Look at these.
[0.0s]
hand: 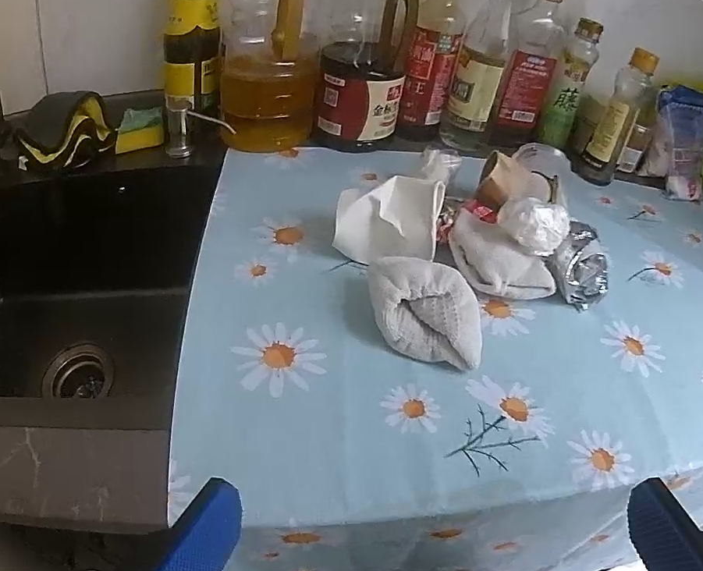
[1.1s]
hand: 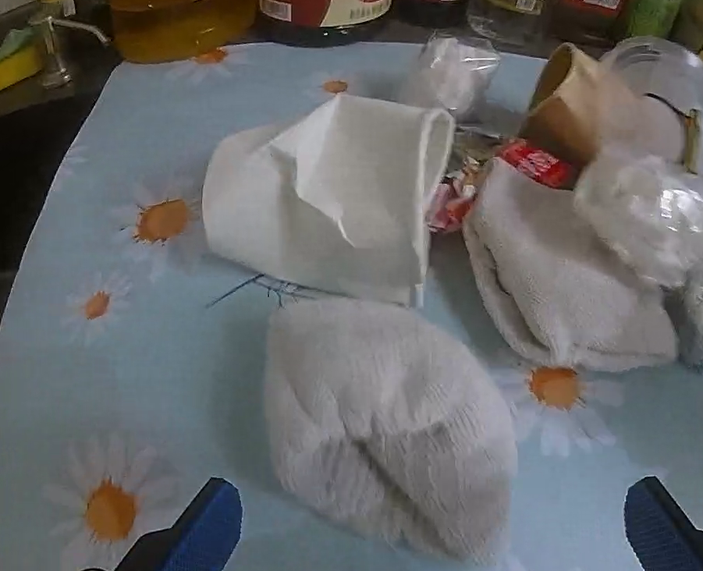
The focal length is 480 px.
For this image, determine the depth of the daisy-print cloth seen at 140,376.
0.180 m.

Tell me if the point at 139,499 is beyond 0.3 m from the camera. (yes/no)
No.

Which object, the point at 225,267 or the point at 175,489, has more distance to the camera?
The point at 225,267.

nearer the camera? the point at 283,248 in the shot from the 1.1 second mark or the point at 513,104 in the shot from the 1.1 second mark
The point at 283,248 in the shot from the 1.1 second mark.

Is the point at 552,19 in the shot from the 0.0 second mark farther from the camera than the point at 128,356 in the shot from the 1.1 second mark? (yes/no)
Yes.

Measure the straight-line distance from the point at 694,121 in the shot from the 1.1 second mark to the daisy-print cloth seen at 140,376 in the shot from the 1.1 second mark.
0.248 m.

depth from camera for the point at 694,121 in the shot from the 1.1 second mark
0.153 m.

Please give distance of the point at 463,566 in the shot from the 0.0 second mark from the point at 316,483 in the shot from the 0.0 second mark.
0.244 m.

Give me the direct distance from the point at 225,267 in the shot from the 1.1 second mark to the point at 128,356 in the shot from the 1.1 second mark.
0.057 m.

